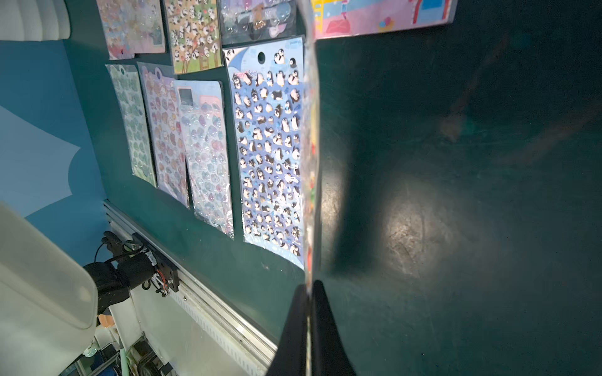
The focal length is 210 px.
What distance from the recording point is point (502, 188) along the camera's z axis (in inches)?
5.15

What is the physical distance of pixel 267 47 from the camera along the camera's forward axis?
0.634ft

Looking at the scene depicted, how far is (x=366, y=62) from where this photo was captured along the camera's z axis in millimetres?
154

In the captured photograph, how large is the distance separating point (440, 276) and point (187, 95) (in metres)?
0.33

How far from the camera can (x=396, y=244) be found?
0.18 meters

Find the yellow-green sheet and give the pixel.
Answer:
(311, 147)

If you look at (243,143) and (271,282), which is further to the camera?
(271,282)

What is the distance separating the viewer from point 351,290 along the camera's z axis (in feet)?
0.71

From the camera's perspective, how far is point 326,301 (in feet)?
0.27

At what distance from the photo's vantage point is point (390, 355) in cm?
21.0

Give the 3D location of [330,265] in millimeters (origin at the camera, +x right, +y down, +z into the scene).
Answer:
(31, 85, 222)

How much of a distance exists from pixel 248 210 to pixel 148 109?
0.24 metres

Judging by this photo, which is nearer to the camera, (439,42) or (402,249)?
(439,42)

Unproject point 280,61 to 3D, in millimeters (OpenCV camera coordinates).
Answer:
(-18, -98, 190)

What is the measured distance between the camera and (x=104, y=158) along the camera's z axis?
1.796 ft

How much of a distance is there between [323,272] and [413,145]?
151 mm

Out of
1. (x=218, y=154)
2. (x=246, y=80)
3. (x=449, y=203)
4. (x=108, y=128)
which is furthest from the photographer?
(x=108, y=128)
